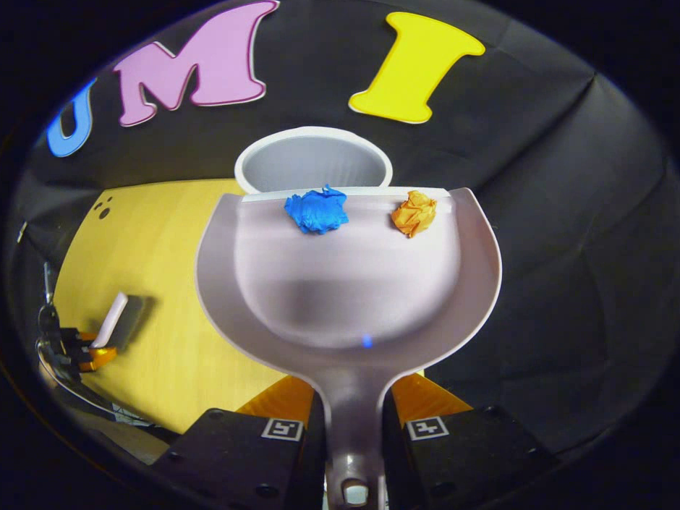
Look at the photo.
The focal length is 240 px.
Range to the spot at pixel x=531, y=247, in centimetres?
It's about 40.4 cm away.
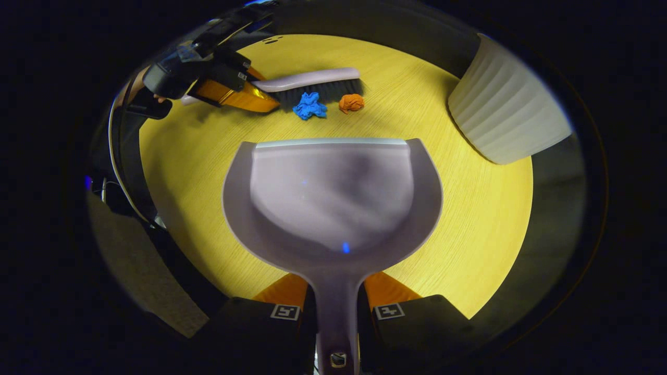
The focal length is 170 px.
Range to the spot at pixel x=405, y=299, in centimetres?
It's about 7.7 cm away.
